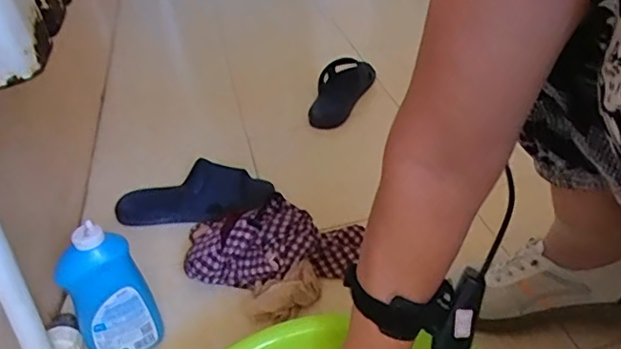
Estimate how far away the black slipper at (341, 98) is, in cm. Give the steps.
Opposite edges: (360, 60), (312, 126)
Actual size across the view ≈ 16.4 cm
Apparent size = √((360 − 312)² + (126 − 60)²) = 82 px
Focal length ≈ 560 px
Distance = focal length × actual size / apparent size = 560 × 16.4 / 82 = 112.0 cm
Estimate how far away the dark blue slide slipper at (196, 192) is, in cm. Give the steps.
Opposite edges: (121, 224), (267, 181)
Actual size across the view ≈ 24.6 cm
Apparent size = √((267 − 121)² + (224 − 181)²) = 152 px
Distance = focal length × actual size / apparent size = 560 × 24.6 / 152 = 90.6 cm
